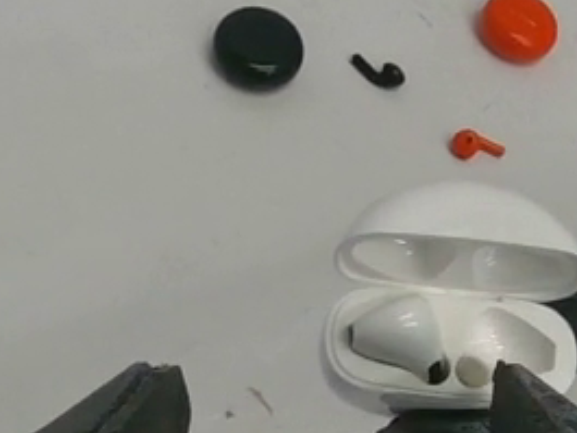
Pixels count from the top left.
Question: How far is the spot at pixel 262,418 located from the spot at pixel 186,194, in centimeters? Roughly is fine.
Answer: Roughly 12 cm in a straight line.

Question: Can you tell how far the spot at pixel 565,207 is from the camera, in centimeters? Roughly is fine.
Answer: About 48 cm from the camera.

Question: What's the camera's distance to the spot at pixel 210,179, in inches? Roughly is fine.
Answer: It's roughly 17 in from the lens.

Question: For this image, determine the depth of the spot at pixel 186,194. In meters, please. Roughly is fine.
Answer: Approximately 0.43 m.

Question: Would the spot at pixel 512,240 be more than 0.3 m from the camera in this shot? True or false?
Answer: false

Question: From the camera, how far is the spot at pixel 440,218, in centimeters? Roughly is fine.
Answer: It's about 15 cm away.

